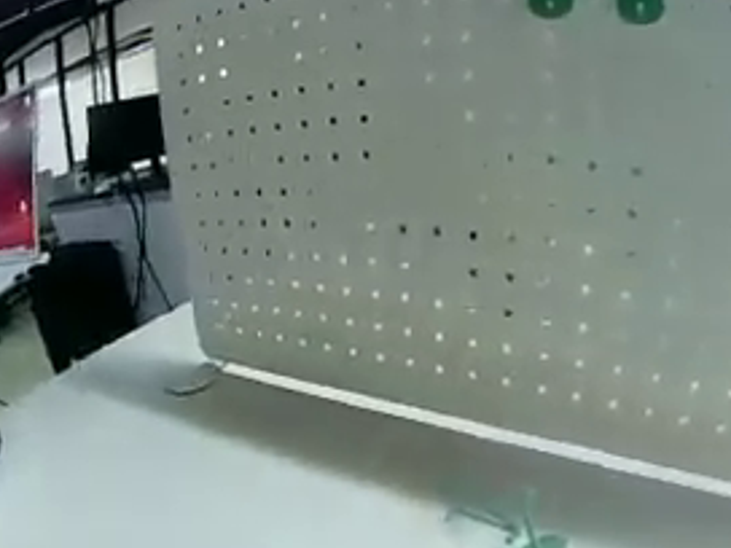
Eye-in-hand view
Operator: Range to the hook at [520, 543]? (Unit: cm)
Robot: It's about 29.6 centimeters away.
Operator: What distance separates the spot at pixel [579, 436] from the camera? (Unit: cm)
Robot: Looks like 36.3 centimeters.
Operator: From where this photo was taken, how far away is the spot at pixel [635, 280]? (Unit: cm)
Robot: Estimated at 31.4 centimeters.
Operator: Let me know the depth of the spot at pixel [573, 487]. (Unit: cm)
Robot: Roughly 34.0 centimeters from the viewpoint.
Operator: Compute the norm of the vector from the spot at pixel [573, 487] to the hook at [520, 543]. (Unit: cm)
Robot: That's roughly 6.7 centimeters.
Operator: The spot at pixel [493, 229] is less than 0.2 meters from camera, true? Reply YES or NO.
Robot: NO
